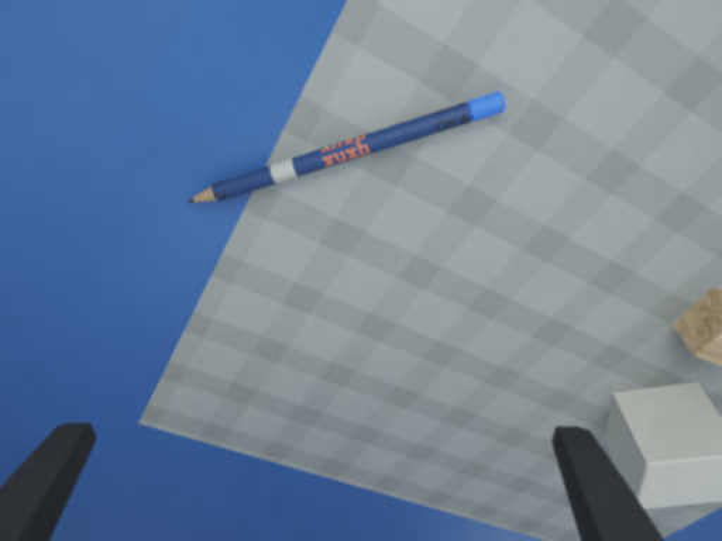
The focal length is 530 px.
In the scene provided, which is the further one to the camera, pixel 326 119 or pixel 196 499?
pixel 196 499

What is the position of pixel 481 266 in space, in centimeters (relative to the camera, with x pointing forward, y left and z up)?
(23.7, -5.4, 0.2)

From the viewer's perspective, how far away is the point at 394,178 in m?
0.209

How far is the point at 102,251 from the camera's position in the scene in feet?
0.751

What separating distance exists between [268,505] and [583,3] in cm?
34.0

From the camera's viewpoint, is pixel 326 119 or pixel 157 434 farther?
pixel 157 434

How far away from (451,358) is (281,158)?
0.450 ft

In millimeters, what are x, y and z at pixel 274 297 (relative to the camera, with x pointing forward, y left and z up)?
(246, 40, -13)

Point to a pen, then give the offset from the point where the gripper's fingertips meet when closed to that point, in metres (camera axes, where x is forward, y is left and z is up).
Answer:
(356,148), offset (0.090, -0.006, 0.076)

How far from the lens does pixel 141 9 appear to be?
0.170 m

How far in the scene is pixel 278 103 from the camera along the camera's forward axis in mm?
190

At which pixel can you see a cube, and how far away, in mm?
(667,444), 262 mm

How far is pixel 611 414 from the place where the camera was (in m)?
0.298

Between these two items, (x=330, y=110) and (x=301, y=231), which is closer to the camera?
(x=330, y=110)

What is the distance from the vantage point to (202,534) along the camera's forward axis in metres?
0.386

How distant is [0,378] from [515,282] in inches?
10.55

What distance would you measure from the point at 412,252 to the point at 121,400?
0.602 ft

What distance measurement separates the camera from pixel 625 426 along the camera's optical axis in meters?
0.278

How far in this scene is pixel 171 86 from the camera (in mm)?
186
